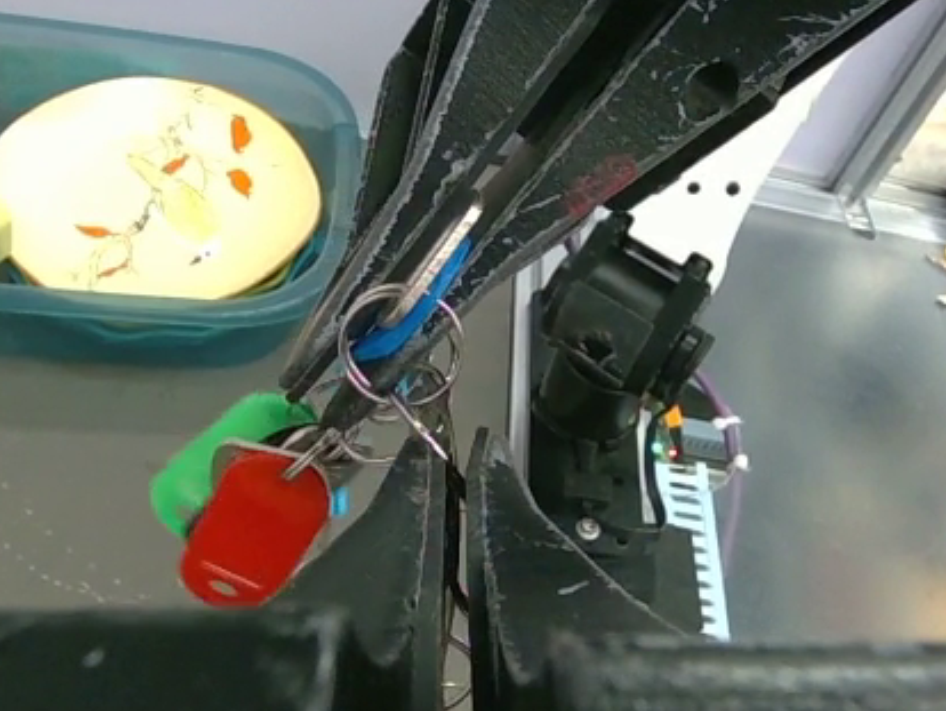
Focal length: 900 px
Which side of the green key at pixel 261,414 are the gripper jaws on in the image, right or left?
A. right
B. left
A
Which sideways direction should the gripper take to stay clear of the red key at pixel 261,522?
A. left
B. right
B
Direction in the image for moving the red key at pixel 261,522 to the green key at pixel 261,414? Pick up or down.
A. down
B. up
B
